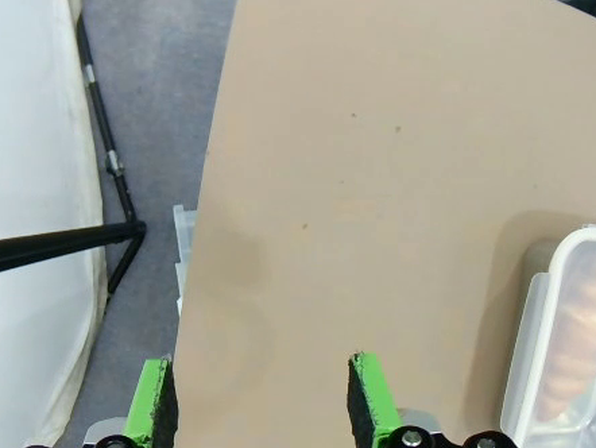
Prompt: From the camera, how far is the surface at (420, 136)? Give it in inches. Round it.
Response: 13 in

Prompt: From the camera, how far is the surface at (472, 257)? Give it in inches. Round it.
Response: 14 in

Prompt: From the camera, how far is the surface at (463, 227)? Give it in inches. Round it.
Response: 14 in

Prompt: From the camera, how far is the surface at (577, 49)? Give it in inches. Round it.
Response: 13 in

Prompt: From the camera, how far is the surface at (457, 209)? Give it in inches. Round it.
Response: 14 in

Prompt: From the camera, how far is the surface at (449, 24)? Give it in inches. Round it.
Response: 13 in

